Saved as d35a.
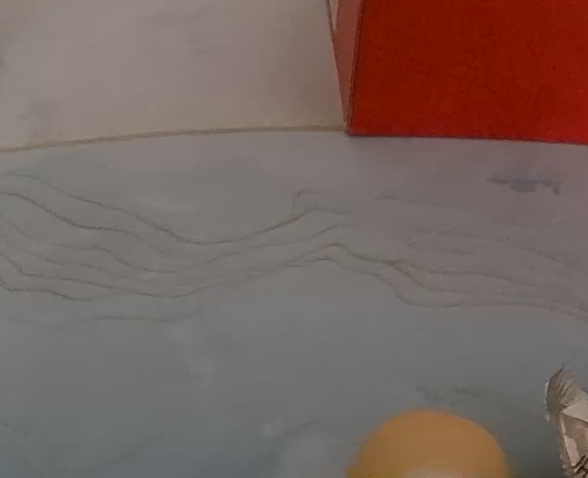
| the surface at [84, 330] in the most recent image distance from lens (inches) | 9.3 |
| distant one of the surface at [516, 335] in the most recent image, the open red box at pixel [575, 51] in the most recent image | open red box at pixel [575, 51] in the most recent image |
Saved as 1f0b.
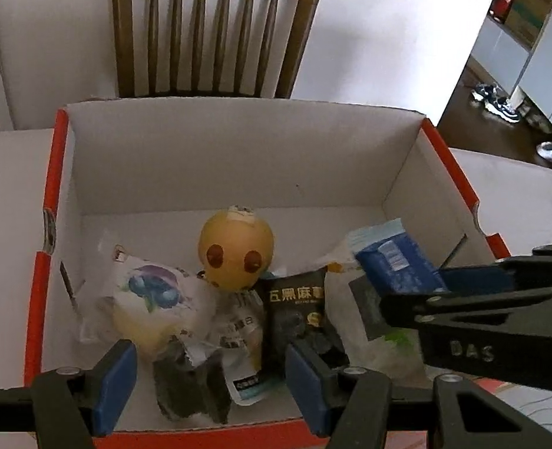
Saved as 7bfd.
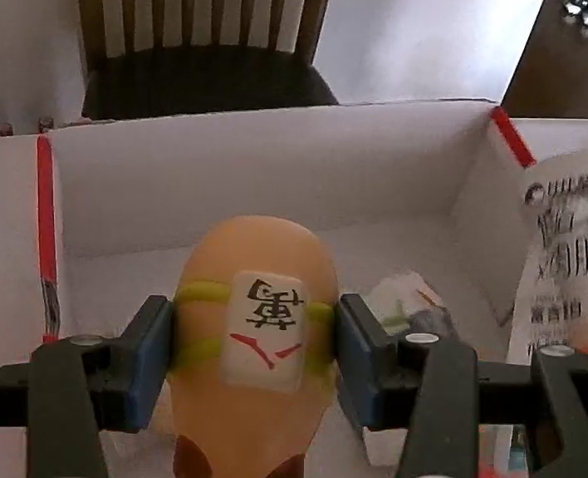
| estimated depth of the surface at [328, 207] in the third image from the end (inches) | 11.1 |
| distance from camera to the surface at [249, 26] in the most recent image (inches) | 42.2 |
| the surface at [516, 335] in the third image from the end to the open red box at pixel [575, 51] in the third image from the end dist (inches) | 5.6 |
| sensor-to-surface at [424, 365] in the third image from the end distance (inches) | 8.8 |
